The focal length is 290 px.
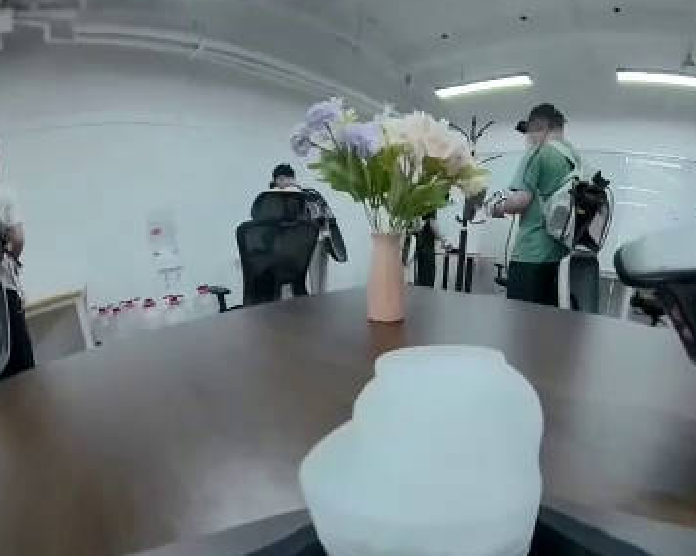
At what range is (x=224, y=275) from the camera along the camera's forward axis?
10.223 feet

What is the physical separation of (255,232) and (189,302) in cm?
140.3

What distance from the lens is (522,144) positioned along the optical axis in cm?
389.6

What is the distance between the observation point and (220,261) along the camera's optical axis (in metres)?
3.094

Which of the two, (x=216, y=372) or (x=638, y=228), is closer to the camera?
(x=216, y=372)

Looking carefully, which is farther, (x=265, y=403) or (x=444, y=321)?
(x=444, y=321)

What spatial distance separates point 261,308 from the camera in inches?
22.18

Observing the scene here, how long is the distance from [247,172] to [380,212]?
126.79 inches

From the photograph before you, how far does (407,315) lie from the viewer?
0.462 metres

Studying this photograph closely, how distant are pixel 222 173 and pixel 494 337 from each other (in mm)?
3307

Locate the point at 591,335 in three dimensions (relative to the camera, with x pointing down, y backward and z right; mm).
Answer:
(68, -331, 354)

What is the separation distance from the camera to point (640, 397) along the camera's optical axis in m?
0.160

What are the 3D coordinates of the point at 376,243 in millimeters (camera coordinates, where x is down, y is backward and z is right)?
(-48, -422, 38)

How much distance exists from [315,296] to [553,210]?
3.702ft

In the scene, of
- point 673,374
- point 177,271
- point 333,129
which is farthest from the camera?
point 177,271

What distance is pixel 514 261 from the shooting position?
4.400ft

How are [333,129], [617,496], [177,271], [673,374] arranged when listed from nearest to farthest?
[617,496] < [673,374] < [333,129] < [177,271]

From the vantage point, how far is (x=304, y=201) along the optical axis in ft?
5.662

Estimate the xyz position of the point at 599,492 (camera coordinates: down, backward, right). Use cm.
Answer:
(10.7, -8.7, 12.7)

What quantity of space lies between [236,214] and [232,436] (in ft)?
10.772

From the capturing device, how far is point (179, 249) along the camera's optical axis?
281.9cm

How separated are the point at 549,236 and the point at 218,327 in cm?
136.8

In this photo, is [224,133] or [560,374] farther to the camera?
[224,133]
